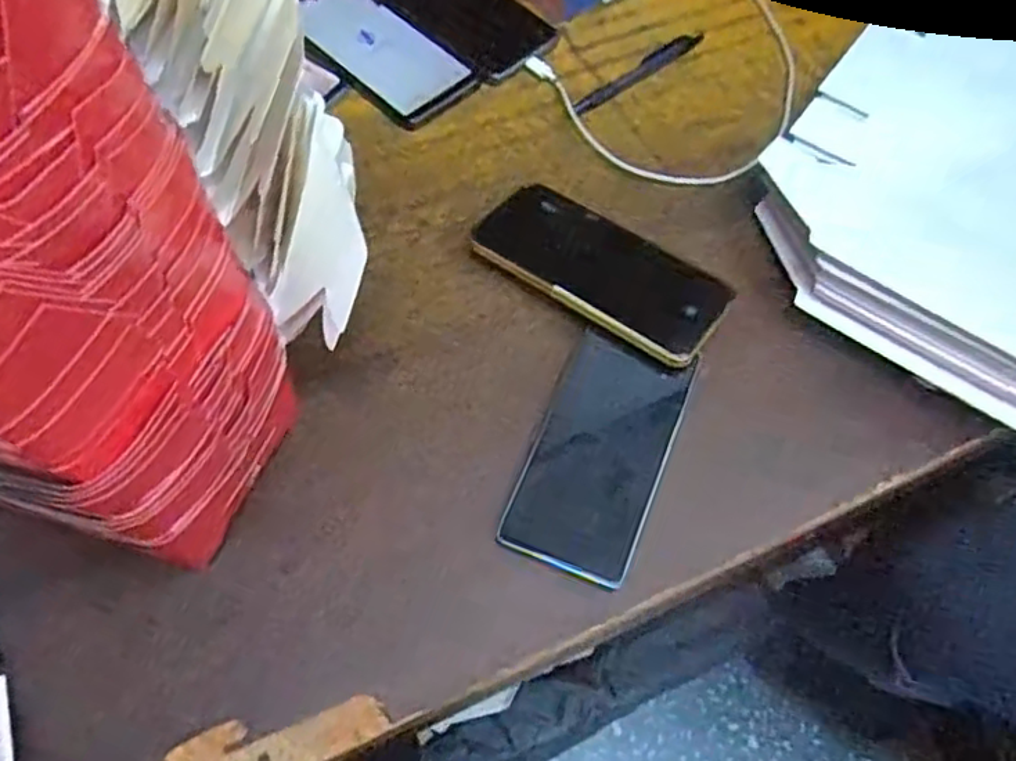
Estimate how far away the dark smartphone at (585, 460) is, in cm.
46.1
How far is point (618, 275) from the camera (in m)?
0.512
